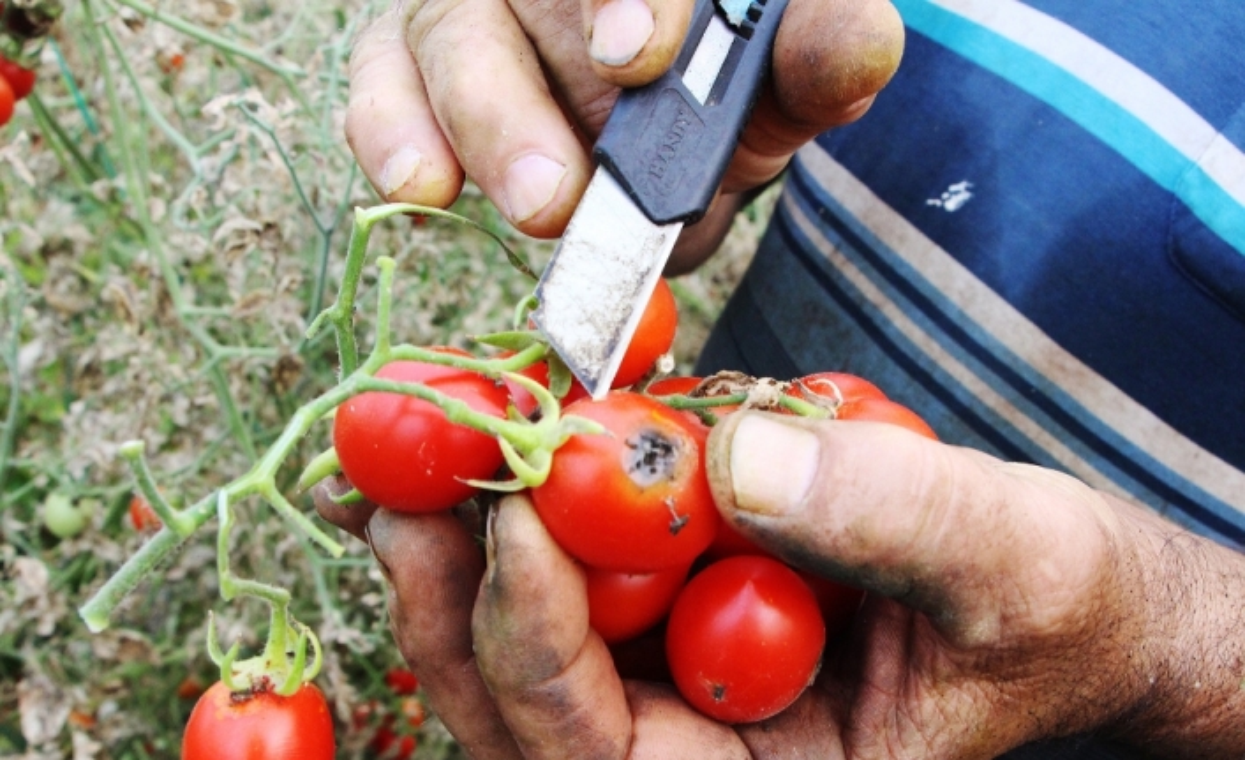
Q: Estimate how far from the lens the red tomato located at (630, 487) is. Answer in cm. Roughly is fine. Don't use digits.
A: Twenty-eight centimetres.
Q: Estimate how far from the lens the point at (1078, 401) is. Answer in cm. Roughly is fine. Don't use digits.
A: Thirty-nine centimetres.
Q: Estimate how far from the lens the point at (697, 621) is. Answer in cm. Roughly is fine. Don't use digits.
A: Thirty-one centimetres.
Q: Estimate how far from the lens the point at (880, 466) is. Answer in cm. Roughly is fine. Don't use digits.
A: Twenty-eight centimetres.
